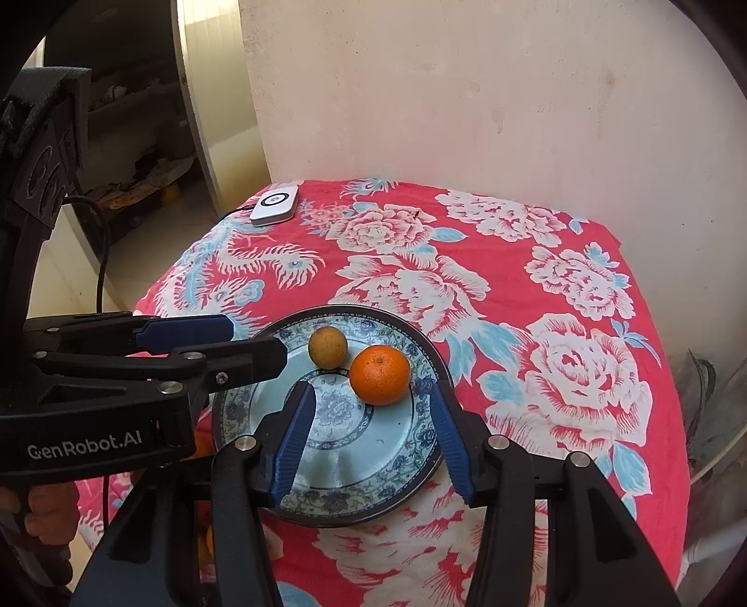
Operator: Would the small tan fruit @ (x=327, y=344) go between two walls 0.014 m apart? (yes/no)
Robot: no
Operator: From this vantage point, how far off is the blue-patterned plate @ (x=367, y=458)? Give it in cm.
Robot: 14.4
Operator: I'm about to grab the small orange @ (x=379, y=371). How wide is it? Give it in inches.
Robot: 1.4
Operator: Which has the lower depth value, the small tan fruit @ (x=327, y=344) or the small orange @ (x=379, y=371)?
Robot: small orange
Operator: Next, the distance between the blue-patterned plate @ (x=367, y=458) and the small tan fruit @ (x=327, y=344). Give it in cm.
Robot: 7.3
